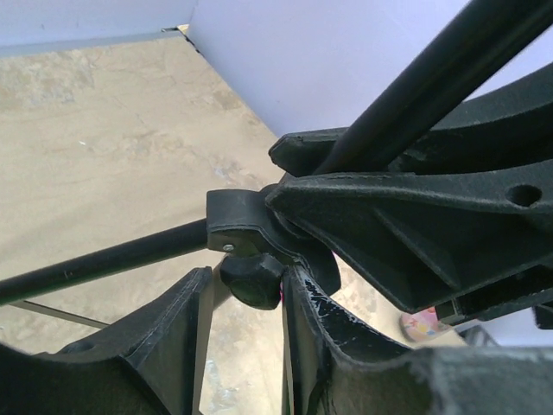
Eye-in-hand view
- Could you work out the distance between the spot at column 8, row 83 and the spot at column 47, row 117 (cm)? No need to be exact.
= 6
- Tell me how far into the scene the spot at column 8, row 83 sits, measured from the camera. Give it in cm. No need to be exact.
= 41
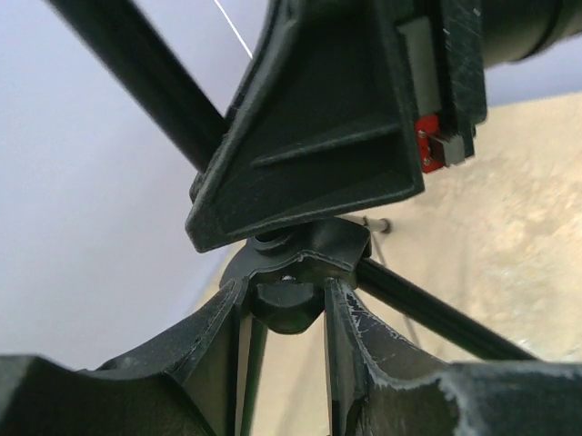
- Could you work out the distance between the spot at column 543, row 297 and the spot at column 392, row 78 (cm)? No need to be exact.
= 31
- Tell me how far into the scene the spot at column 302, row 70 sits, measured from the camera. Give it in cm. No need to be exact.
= 11
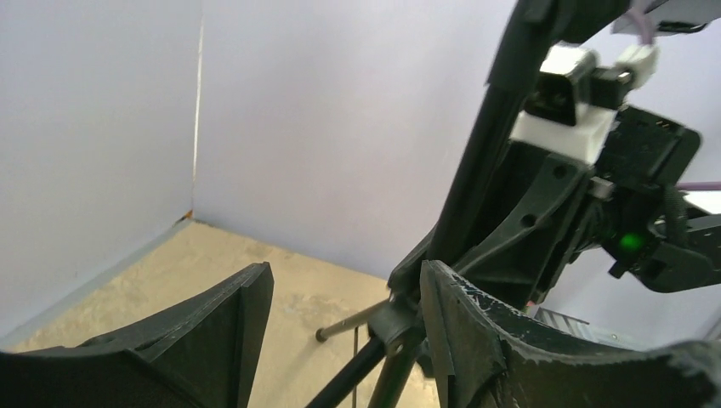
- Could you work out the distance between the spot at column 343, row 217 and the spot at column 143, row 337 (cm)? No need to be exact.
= 63
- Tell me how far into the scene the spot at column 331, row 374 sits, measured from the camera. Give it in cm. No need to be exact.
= 47
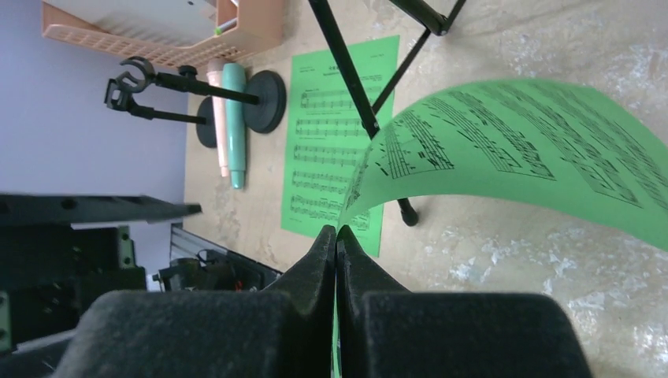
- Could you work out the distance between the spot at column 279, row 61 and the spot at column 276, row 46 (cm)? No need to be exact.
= 3
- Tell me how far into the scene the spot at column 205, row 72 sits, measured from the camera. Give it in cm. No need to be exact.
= 73
